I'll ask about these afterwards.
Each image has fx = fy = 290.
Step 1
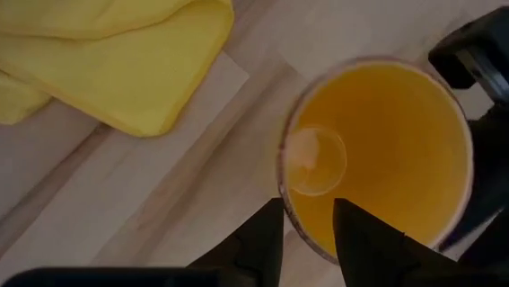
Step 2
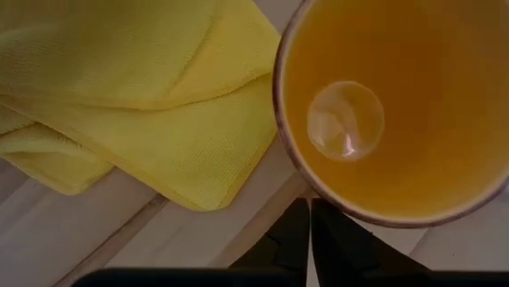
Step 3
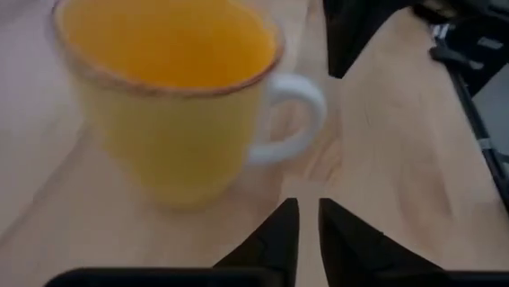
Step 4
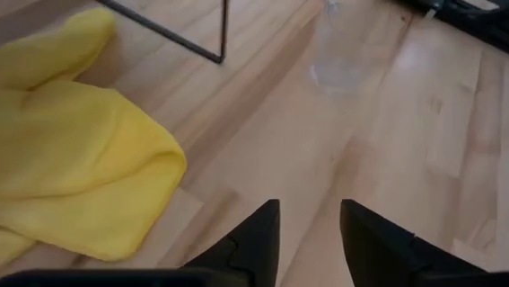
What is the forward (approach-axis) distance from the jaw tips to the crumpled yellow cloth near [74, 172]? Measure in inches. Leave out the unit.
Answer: 4.5
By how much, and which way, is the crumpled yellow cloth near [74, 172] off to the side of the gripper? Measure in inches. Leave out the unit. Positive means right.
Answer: -7.0
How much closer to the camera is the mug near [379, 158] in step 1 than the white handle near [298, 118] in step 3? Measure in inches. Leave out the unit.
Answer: 3.9
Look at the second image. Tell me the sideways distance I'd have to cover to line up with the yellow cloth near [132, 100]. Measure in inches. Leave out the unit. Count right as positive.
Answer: -3.9
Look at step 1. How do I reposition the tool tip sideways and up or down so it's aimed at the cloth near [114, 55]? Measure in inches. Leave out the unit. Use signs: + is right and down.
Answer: -4.5, -2.3
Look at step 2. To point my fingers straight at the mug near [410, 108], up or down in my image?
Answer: up
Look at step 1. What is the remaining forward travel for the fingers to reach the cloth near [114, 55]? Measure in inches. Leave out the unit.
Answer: 3.5
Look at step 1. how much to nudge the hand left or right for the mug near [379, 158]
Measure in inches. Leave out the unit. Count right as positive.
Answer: 1.5
